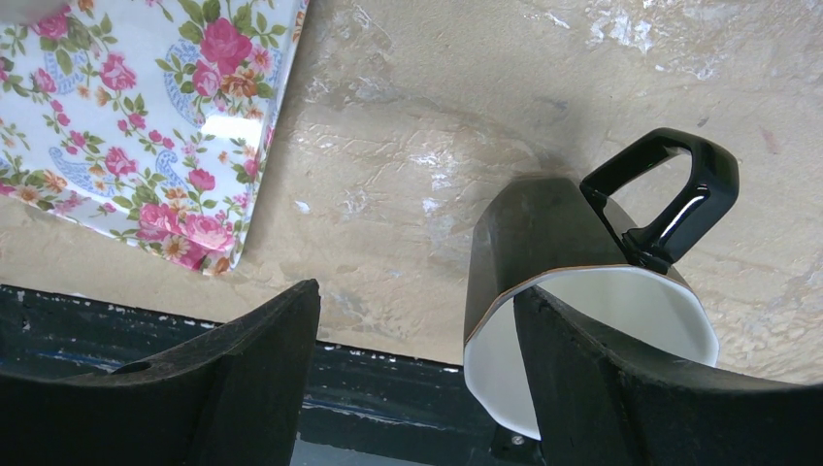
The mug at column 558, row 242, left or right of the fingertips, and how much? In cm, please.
5.2 cm to the right
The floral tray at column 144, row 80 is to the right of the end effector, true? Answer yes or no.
No
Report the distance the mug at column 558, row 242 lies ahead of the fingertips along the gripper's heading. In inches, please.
0.8 in
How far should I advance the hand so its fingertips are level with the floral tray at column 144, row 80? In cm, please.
12.9 cm
